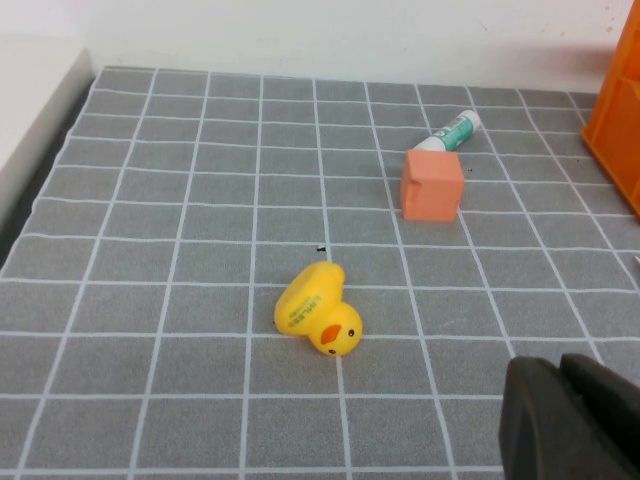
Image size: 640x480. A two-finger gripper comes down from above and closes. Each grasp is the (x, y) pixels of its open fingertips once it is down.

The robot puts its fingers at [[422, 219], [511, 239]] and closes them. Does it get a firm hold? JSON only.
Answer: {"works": false, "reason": "finger_hits_object"}

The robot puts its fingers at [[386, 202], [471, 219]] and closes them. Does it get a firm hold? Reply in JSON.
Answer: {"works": true}

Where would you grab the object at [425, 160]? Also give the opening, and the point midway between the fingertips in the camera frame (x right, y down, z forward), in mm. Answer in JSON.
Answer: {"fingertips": [[386, 192], [468, 196]], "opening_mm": 59, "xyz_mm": [81, -39, 440]}

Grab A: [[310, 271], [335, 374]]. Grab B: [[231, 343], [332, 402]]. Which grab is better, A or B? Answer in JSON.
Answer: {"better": "A", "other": "misses"}

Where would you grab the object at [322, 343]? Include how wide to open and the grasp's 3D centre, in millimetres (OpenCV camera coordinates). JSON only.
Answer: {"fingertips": [[294, 352], [347, 285]], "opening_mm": 61, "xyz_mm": [4, 40, 344]}

